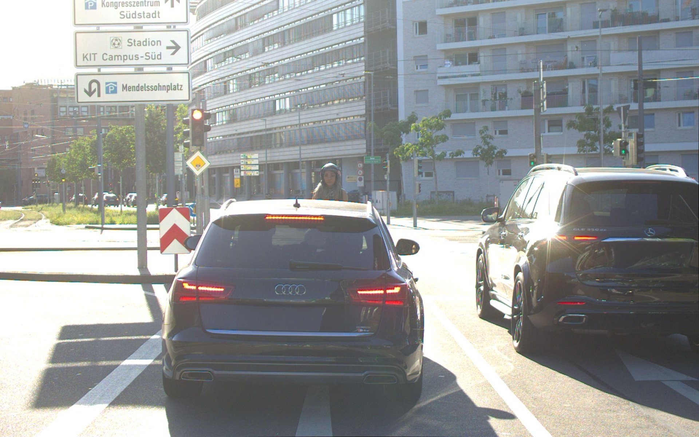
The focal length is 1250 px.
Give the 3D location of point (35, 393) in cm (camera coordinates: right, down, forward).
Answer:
(-238, 136, 952)

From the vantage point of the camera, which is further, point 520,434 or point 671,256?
point 671,256

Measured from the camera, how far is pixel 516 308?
13067 millimetres

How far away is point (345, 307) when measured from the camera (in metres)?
8.05

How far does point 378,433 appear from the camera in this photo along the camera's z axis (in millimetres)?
7912

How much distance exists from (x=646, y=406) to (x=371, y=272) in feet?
8.40

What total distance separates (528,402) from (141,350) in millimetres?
4145

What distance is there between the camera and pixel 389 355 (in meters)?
8.05

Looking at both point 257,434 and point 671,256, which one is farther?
point 671,256

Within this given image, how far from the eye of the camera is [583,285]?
10.9 meters

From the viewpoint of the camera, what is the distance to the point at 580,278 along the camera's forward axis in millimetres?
10926

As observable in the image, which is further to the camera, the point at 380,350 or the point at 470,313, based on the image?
the point at 470,313

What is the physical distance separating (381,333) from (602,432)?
155 cm

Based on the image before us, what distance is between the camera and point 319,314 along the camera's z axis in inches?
317

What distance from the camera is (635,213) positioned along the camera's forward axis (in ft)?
36.0

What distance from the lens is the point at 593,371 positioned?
10676 mm

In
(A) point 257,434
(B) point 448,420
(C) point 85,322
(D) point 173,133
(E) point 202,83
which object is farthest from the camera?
(D) point 173,133

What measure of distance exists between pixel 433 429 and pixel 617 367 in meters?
3.32

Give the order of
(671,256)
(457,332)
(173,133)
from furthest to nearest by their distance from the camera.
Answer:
(173,133) > (457,332) > (671,256)

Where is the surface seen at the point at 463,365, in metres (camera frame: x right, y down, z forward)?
(1.01, 1.31, 10.87)

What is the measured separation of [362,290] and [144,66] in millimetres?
14077

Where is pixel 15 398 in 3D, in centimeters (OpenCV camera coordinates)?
(-247, 136, 928)

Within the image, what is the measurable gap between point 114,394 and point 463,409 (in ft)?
8.40
